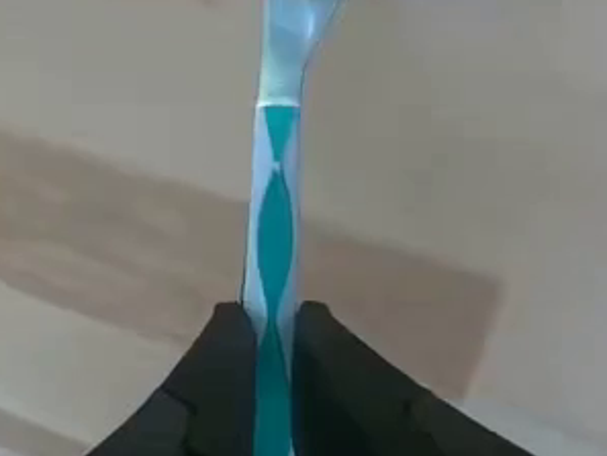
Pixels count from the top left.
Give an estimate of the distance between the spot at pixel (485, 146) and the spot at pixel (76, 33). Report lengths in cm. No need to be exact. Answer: 10 cm
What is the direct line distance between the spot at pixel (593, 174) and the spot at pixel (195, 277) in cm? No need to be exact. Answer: 10 cm
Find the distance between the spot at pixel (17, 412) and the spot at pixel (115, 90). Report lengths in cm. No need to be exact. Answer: 11 cm
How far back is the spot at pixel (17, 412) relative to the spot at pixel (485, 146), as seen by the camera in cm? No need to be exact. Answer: 5 cm
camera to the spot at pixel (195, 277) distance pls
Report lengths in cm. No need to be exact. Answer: 17 cm
